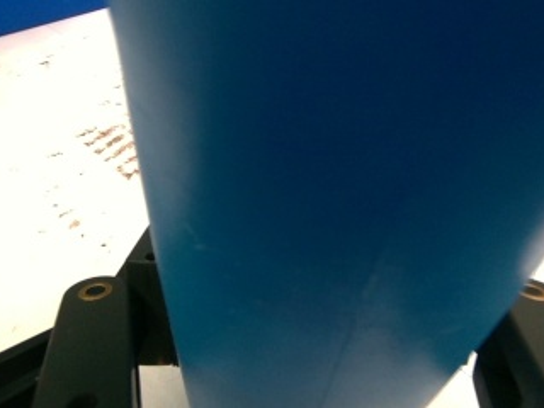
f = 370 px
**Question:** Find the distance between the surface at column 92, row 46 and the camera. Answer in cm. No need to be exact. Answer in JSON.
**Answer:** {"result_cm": 33}

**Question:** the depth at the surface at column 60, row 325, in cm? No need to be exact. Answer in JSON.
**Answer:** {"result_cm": 6}

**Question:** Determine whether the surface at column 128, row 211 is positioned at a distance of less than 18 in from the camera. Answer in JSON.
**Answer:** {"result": true}

